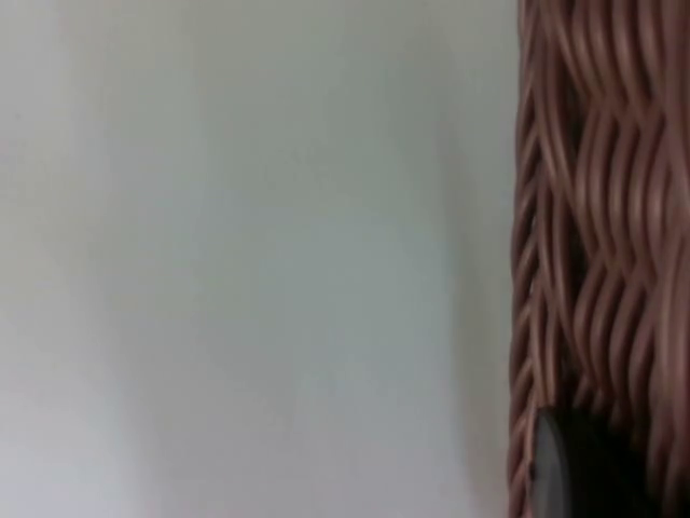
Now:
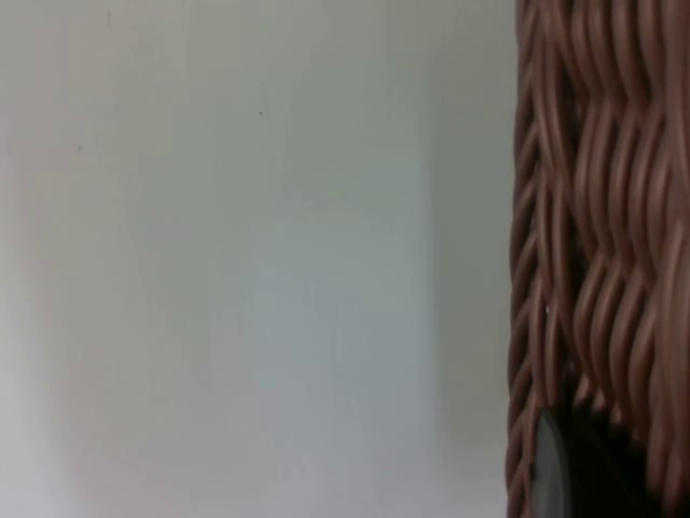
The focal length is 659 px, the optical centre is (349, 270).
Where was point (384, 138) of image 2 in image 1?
[414, 491]
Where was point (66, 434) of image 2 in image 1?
out of view
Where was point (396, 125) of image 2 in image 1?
[424, 473]
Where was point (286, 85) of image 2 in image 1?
[297, 488]
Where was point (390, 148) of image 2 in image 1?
[424, 497]
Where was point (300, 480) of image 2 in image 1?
out of view
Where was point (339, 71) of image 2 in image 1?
[349, 450]
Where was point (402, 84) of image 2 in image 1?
[421, 432]
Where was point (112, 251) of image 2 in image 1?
out of view
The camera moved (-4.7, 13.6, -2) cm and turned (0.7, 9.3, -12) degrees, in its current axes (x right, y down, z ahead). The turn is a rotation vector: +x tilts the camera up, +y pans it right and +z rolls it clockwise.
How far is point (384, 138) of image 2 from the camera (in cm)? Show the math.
Same point in image 1: (414, 491)
Lens distortion: small
Corrected for the turn = (414, 491) rotated by (-0.7, -9.3, 12) degrees = (259, 498)
Shift in y = 498 - 138 = 360 px
Pixels from centre = 498 - 270 = 228 px
Depth = (focal length * move down - pixels from centre * move ahead) / shift = (659 * 13.6 - 228 * (-2)) / 360 = (8962.4 - (-456)) / 360 = 9418.4 / 360 = 26.2 cm
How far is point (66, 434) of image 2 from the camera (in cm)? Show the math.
Same point in image 1: out of view, so can't triangulate
Depth by eye: about 22.7 cm
